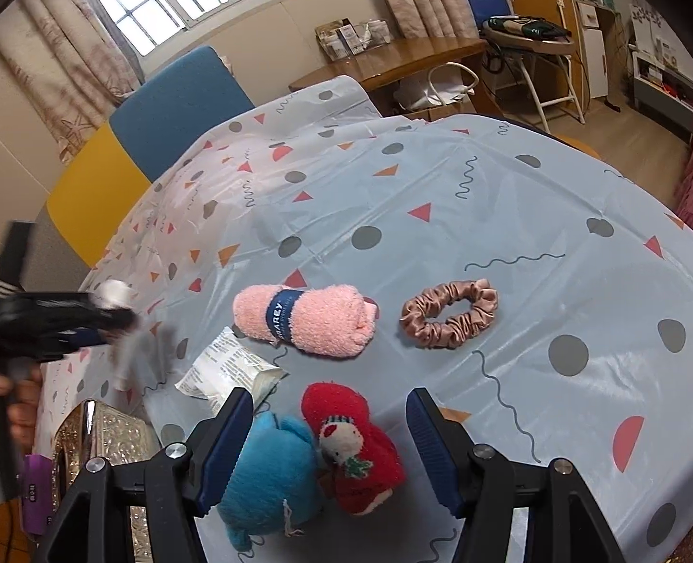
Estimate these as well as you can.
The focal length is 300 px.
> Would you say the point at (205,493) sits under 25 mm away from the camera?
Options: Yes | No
No
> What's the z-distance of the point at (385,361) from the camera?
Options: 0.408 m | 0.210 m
0.210 m
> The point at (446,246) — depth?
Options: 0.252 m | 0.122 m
0.252 m
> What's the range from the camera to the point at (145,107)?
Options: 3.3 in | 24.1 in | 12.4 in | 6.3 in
24.1 in
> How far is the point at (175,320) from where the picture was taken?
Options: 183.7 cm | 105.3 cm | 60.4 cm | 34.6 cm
34.6 cm
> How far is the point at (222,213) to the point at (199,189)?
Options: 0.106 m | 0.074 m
0.106 m
